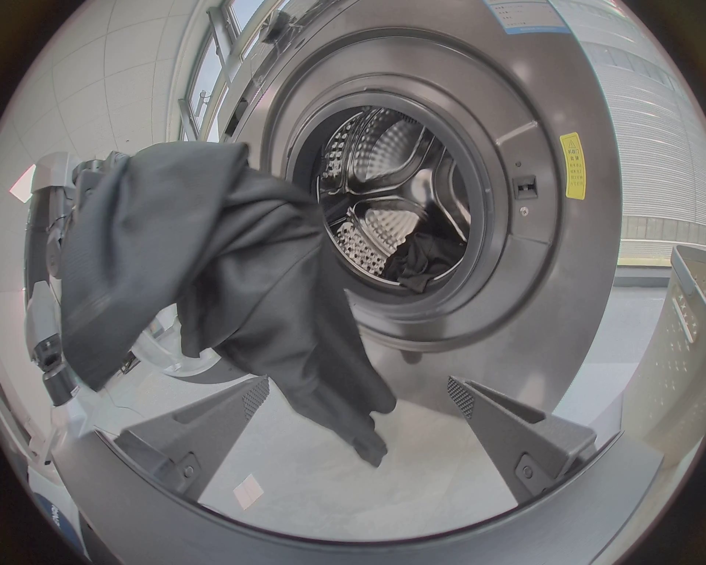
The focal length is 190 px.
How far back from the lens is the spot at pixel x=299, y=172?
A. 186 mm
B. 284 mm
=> B. 284 mm
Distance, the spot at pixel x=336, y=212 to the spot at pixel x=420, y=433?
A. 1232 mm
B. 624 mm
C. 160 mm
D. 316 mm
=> B. 624 mm
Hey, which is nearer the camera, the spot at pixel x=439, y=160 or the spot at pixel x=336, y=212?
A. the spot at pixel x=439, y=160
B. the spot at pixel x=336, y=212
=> A. the spot at pixel x=439, y=160
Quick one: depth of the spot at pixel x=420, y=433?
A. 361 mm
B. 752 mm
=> A. 361 mm
